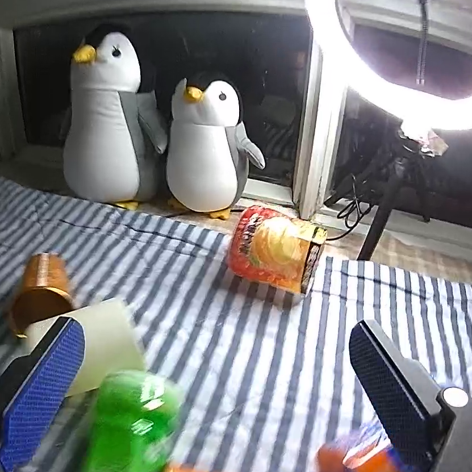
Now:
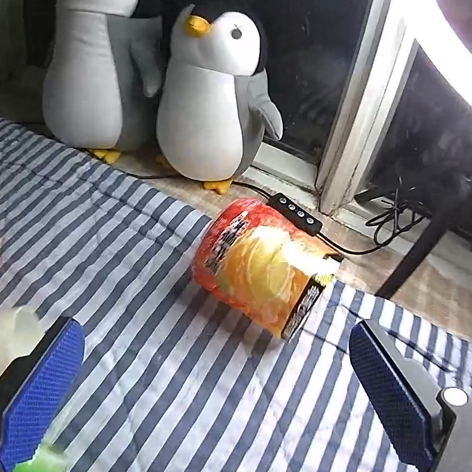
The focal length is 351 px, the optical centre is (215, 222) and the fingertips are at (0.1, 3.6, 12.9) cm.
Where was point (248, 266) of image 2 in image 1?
[268, 243]
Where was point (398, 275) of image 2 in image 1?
[367, 247]
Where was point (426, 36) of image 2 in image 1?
[350, 76]
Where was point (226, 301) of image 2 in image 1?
[256, 277]
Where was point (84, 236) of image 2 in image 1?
[134, 260]
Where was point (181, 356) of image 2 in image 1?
[234, 321]
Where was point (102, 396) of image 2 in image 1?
[186, 358]
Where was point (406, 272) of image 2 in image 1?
[373, 243]
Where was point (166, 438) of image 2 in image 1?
[242, 375]
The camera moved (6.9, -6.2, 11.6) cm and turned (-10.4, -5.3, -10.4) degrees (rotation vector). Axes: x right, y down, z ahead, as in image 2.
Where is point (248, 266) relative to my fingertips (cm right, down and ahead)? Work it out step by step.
Same point in image 1: (268, 243)
Lens distortion: small
Without the rotation = (268, 243) rotated by (10.4, 5.3, 10.4) degrees = (303, 192)
Shift in y = 192 - 266 = -74 px
Pixels from centre = 192 - 222 = -30 px
Depth = (focal length × move down - pixels from centre × move ahead) / shift = (351 × (-6.2) - (-30) × 11.6) / (-74) = (-2176.2 - (-348)) / (-74) = -1828.2 / (-74) = 24.7 cm
Right of the camera = (x - centre x) × depth / focal length = (248 - 215) × 24.7 / 351 = 2.3 cm
Down from the camera = (y - centre y) × depth / focal length = (266 - 222) × 24.7 / 351 = 3.1 cm
Offset = (right, down, depth) - fingertips = (2.3, 3.1, 24.7) - (0.1, 3.6, 12.9) = (2.2, -0.5, 11.8) cm
Between the fingers? no
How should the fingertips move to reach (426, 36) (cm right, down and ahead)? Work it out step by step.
Same point in image 1: (350, 76)
Lens distortion: too large to triangulate
Estimated depth ≈ 20.9 cm
Right of the camera ≈ 16.6 cm
Down from the camera ≈ -14.6 cm
Offset = (right, down, depth) - fingertips = (16.6, -14.6, 20.9) - (0.1, 3.6, 12.9) = (16.5, -18.2, 8.0) cm
Between the fingers? no
